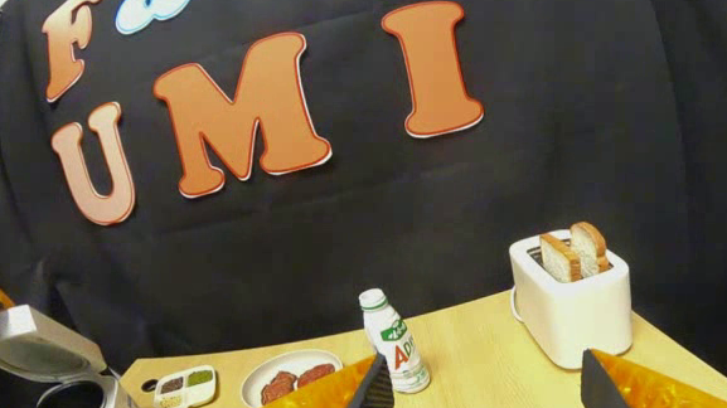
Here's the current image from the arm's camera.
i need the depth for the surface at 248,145 80.0 cm
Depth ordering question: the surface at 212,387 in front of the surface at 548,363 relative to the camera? no
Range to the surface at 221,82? 77.9 cm
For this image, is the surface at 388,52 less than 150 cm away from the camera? yes
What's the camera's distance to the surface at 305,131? 78.7 cm
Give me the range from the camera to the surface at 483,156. 77.4 cm
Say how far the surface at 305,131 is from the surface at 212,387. 61.6 cm
